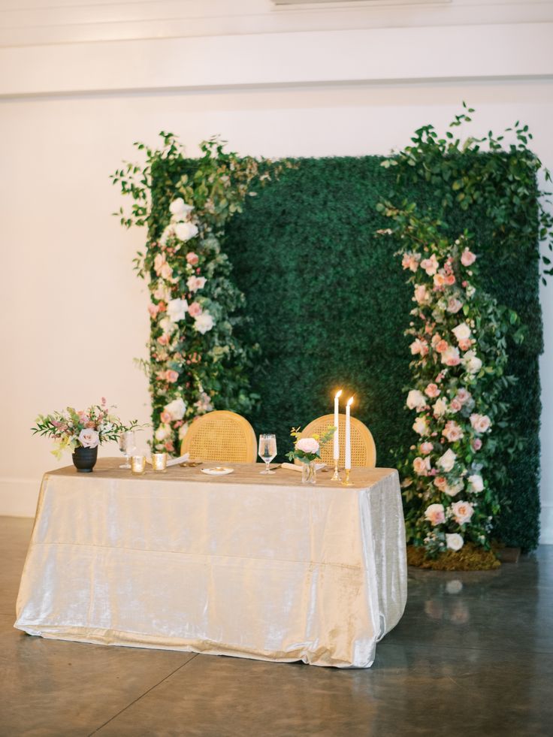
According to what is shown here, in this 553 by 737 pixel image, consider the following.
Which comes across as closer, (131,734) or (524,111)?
(131,734)

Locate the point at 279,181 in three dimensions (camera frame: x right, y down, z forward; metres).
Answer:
(0.02, -1.24, 6.19)

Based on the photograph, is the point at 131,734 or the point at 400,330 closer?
the point at 131,734

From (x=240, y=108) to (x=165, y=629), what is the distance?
402 centimetres

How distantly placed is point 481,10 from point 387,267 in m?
1.84

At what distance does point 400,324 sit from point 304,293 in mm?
668

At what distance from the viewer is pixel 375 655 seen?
3.70 m

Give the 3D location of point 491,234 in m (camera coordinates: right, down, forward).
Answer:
(1.37, -0.86, 5.93)

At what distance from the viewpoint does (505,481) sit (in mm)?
5762

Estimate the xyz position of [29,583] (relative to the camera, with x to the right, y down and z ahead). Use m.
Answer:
(-1.05, 0.91, 3.94)

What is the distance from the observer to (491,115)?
6.24 meters

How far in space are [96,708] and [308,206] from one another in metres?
3.81

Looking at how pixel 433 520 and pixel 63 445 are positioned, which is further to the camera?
pixel 433 520

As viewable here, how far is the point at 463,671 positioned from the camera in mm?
3553

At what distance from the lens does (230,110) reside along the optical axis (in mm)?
6586

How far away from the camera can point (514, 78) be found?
20.3 ft

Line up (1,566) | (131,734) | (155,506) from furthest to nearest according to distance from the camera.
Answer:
1. (1,566)
2. (155,506)
3. (131,734)

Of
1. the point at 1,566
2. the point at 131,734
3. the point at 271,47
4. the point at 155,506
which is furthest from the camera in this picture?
the point at 271,47

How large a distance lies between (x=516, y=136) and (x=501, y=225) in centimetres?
70

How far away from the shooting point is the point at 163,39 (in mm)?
6551

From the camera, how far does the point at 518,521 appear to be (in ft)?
19.5

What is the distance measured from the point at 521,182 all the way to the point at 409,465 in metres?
1.88

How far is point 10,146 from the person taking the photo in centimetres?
707
